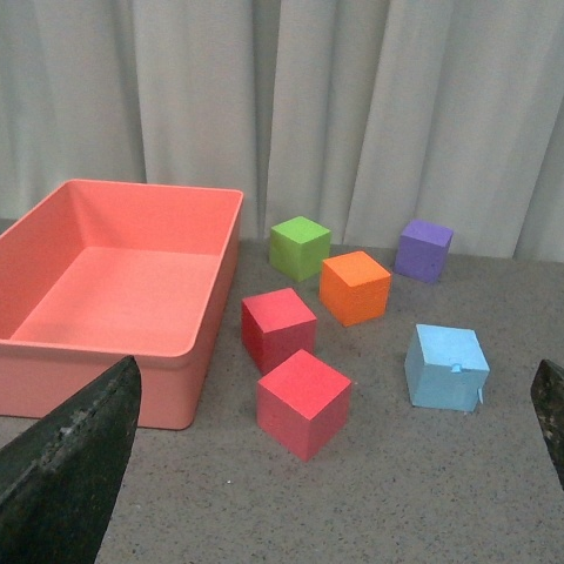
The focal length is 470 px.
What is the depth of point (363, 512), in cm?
36.5
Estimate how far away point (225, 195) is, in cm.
62.8
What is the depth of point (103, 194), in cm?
63.6
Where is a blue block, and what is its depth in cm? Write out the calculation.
Position in the image: (445, 363)
Endpoints: (405, 363), (488, 372)
Size in pixels = √((488 − 405)² + (372 − 363)²) = 83 px
Real size ≈ 8.2 cm
Depth = focal length × real size / size in pixels = 470 × 8.2 / 83 = 46.4 cm
